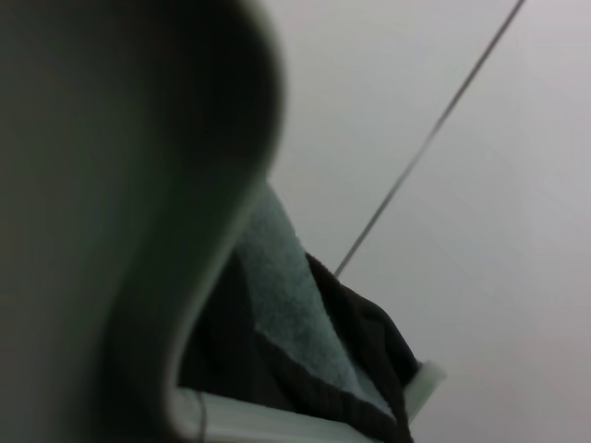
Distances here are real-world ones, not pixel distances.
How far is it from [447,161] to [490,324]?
141mm

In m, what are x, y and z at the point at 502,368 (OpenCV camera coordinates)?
(0.179, 0.122, 0.478)

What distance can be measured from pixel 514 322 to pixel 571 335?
5.7 cm

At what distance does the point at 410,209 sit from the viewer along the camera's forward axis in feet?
1.49

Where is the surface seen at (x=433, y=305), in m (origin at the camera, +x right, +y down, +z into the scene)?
(0.117, 0.067, 0.461)

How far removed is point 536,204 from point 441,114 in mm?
114

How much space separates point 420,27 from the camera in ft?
1.45

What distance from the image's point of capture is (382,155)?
1.457 feet

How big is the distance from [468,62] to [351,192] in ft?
0.47

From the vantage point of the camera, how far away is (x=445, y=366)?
466 millimetres

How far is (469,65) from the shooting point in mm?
455

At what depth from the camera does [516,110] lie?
46.8 cm

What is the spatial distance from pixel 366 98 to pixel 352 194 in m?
0.07

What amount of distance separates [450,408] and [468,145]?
0.713 feet

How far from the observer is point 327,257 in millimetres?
438

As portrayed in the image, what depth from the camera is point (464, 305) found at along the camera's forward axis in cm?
46.7

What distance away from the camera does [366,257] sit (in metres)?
0.45

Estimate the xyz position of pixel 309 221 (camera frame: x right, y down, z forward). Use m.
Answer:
(0.016, -0.002, 0.434)
